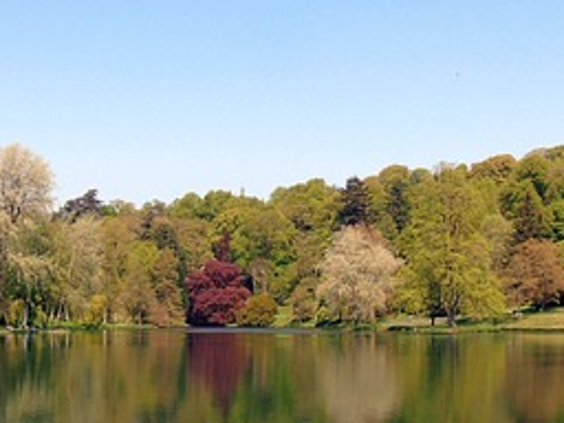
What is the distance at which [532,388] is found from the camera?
39.9 m

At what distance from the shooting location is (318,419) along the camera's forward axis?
102 ft

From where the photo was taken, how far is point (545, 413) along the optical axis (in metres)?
32.2

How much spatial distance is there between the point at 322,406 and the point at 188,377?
1226 cm

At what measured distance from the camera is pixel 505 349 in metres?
69.1

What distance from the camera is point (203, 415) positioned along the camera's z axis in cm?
3197

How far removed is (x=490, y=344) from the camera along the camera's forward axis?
7545 cm

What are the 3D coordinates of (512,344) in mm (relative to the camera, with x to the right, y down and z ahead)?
(16160, 9392, 75590)

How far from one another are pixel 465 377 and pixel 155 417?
18.0 metres

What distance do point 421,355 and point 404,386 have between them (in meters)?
21.1

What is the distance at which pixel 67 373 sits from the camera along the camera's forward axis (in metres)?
45.7

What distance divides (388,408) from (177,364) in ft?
73.0

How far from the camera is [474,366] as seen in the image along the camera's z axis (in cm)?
5184

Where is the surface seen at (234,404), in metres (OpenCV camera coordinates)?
(-1.57, 6.38, 35.06)

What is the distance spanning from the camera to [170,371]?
1938 inches

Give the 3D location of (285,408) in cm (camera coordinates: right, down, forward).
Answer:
(11, 630, 3389)
